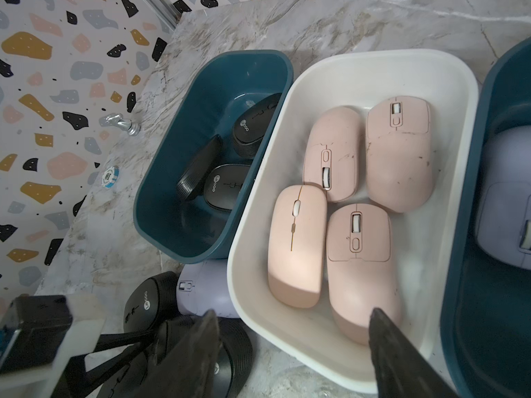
**If a radar at the camera scanned the scene, which of the black mouse at (249,126) or the pink mouse at (359,256) would give the shorter echo delay?**
The pink mouse.

**If the pink mouse at (359,256) were pushed directly toward the centre of the photo, which way would it move in the image, right or left?**
Left.

**If a waterline drawn on the image rose steadily from its bottom edge, which of the black mouse at (249,126) or the pink mouse at (359,256) would it reach last?**
The black mouse.

**Reading the photo as a north-up map, which of the black mouse at (249,126) or the pink mouse at (359,256) would you reach first when walking in from its northern edge?**
The black mouse.

**Which horizontal direction in the image must a gripper holding the black mouse at (249,126) go to deliver it to the pink mouse at (359,256), left or right?**
Right.

